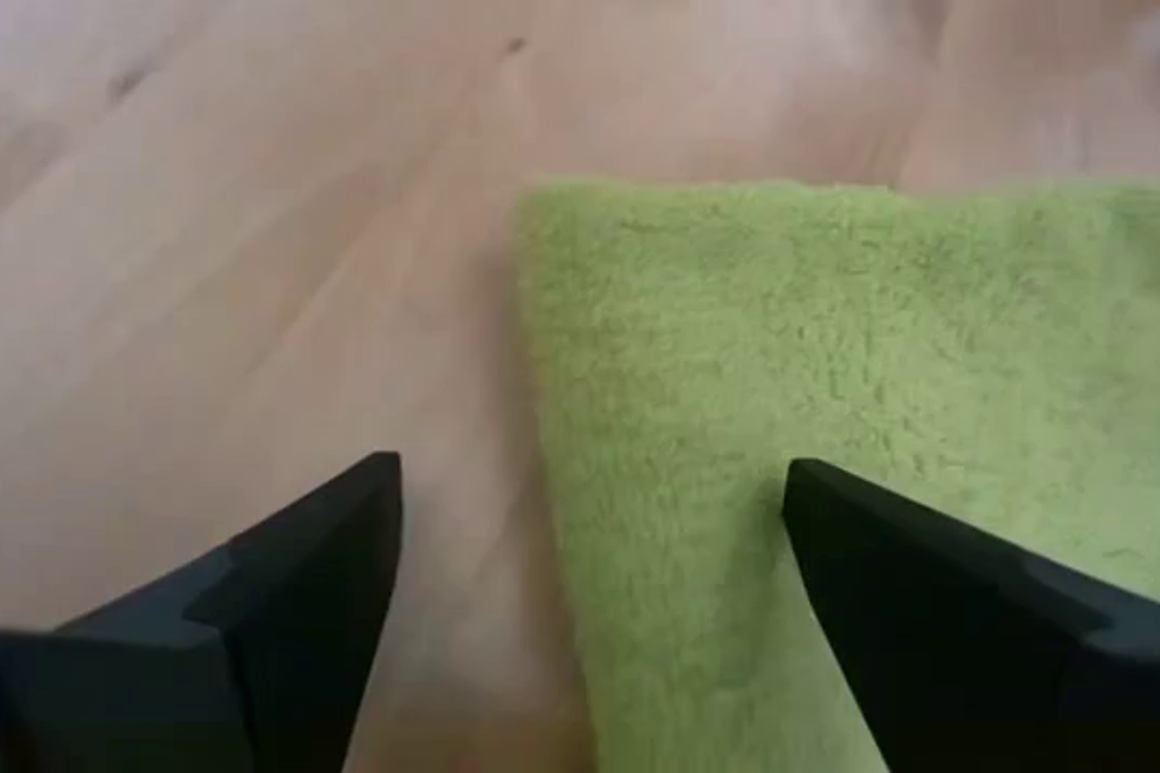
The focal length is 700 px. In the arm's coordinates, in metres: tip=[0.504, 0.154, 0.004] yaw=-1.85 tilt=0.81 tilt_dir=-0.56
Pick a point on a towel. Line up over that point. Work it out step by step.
Towel: pixel (800, 368)
Going straight down, the gripper lands at: (570, 515)
Offset right in the picture: about 0.044 m
Offset up in the picture: about 0.029 m
Picture right, in the arm's axes = (cos(yaw), sin(yaw)) = (cos(-1.85), sin(-1.85)) = (-0.276, -0.961)
Picture up, in the arm's axes = (-sin(yaw), cos(yaw)) = (0.961, -0.276)
Move = offset right * picture right + offset up * picture up = 0.044 * (-0.276, -0.961) + 0.029 * (0.961, -0.276) = (0.016, -0.050) m
Goal = tip + move = (0.504, 0.154) + (0.016, -0.050) = (0.520, 0.104) m
Distance to move = sqrt(0.016^2 + (-0.050)^2) = 0.052 m
Lined up to begin with (within 0.02 m)? 0.052 >= 0.02, so no
